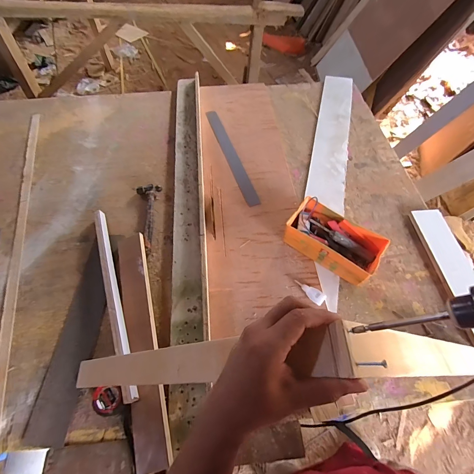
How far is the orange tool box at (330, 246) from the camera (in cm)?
73.8
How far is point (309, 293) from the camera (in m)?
0.70
